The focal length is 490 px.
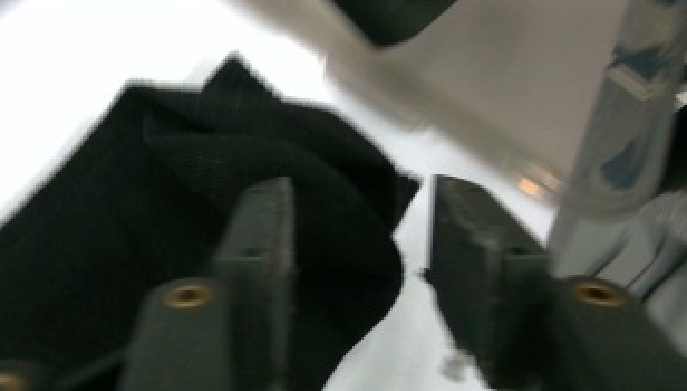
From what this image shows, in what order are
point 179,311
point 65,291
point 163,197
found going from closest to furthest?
1. point 179,311
2. point 65,291
3. point 163,197

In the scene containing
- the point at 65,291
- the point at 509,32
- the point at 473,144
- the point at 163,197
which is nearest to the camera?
the point at 65,291

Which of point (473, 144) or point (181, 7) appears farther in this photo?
point (473, 144)

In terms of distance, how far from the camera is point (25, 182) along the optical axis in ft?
0.430

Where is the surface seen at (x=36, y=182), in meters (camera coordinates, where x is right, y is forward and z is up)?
(-0.086, 0.131, 0.004)

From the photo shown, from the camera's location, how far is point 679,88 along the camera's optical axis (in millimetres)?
224

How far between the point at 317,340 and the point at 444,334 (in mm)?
52

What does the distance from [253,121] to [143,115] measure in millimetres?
33

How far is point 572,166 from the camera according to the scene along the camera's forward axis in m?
0.196

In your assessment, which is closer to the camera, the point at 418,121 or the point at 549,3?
the point at 418,121

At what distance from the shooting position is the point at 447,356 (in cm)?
16.2

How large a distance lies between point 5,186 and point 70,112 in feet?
0.090

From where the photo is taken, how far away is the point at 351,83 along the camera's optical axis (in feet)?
0.573

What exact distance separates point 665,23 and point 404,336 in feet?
0.677

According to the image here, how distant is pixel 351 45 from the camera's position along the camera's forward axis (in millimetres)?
176

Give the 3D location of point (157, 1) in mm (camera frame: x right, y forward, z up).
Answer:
(-63, 159, 66)

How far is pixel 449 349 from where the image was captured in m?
0.163

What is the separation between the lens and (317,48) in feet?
0.568

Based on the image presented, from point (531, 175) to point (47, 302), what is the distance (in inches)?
6.46

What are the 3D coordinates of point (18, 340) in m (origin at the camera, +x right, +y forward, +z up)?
(-0.066, 0.095, -0.029)

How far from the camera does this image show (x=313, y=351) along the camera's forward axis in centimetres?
13.1

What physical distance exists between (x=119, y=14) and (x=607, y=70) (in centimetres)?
20.4

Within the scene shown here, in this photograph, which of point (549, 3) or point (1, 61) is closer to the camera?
point (1, 61)
